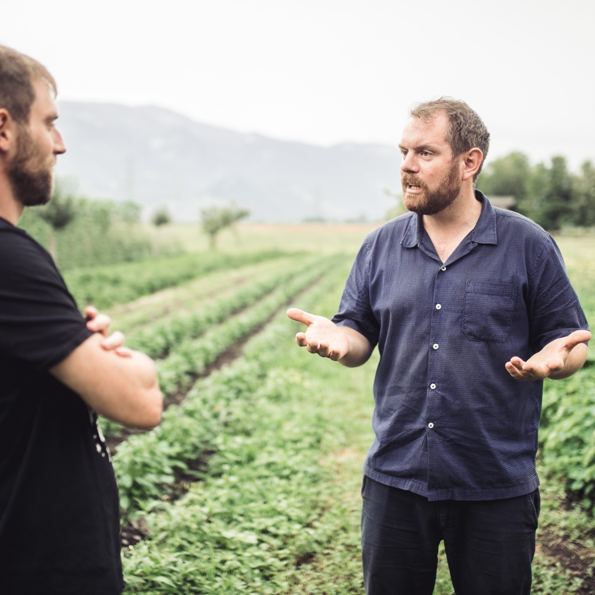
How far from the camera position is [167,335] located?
9633 mm

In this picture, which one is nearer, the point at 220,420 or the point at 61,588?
the point at 61,588

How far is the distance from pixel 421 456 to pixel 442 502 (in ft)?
0.63

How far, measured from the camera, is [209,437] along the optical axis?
5.32 m

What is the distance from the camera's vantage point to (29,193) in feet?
4.50

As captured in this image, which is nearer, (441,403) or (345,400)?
(441,403)

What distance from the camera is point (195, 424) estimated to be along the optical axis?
5.23m

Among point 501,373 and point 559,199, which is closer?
point 501,373

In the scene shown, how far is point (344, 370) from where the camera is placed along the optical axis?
8234 millimetres

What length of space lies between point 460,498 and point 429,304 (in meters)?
0.75

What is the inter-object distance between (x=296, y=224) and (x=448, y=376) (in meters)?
73.8

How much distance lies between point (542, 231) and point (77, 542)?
1.96 meters

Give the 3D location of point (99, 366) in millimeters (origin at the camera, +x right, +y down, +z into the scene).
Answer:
(-461, 161, 1230)

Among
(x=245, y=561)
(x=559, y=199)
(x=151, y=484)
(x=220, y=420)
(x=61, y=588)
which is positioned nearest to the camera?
(x=61, y=588)

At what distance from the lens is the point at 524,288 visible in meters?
2.08

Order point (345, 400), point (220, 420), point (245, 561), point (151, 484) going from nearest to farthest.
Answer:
point (245, 561) → point (151, 484) → point (220, 420) → point (345, 400)

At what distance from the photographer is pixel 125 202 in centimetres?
2505

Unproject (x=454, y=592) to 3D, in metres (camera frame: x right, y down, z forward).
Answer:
(0.86, 1.61, 2.89)

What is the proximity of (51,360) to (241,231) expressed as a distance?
2493 inches

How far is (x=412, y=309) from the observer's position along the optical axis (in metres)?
2.17

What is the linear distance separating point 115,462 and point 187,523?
1.05 meters

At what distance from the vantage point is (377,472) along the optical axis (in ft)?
7.23

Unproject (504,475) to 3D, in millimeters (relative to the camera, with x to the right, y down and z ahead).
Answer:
(787, 677, 2010)
